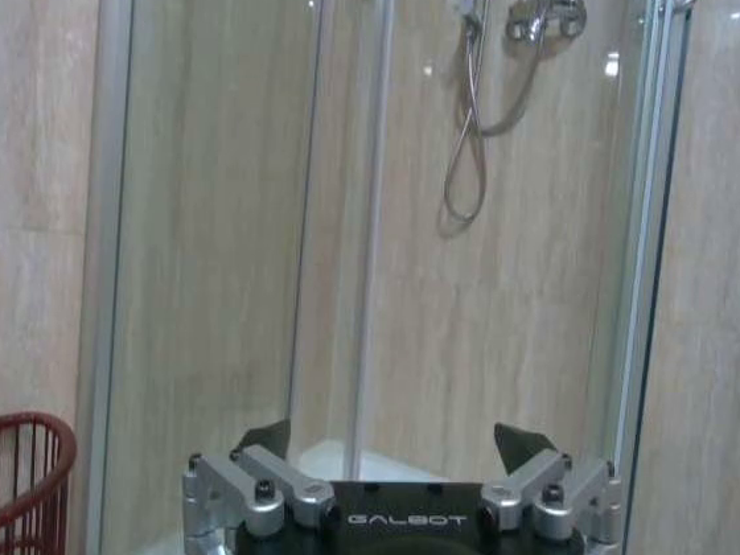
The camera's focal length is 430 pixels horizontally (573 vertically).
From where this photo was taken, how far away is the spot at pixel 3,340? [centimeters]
59.5 cm.
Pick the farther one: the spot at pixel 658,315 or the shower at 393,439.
The shower at 393,439.
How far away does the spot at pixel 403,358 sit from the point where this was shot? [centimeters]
132.5 cm.
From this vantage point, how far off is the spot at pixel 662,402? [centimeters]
108.8 cm.
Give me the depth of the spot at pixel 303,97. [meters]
0.581 m.
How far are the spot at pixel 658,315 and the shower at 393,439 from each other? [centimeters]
76.4 cm.
